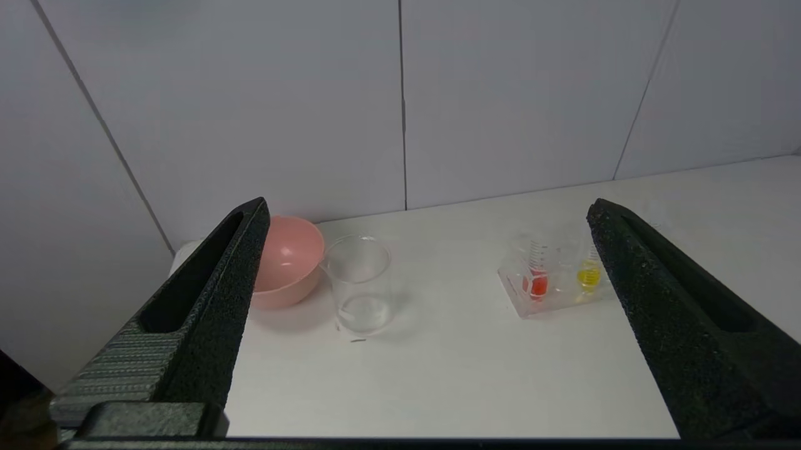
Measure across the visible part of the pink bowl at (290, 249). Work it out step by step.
Real size ≈ 13.0 cm
Edges: (280, 307), (301, 219)
Apparent size = √((301 − 280)² + (307 − 219)²) = 90 px
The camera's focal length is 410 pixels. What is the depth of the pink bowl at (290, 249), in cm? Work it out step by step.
Depth = focal length × real size ÷ apparent size = 410 × 13.0 ÷ 90 = 59.2 cm
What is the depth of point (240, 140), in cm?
57.3
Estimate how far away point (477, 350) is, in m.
0.490
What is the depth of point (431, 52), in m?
0.542
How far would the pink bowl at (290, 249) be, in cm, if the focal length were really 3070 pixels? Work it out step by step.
Depth = focal length × real size ÷ apparent size = 3070 × 13.0 ÷ 90 = 443.4 cm
